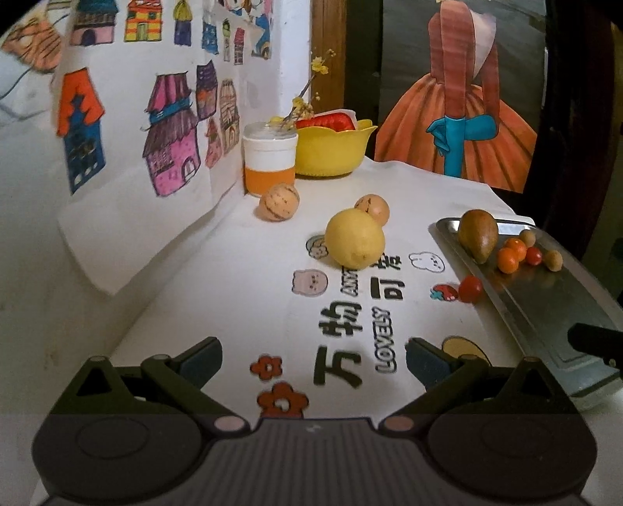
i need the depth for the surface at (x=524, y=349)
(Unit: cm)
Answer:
18.3 cm
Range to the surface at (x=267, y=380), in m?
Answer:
0.174 m
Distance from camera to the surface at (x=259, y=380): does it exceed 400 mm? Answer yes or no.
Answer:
no
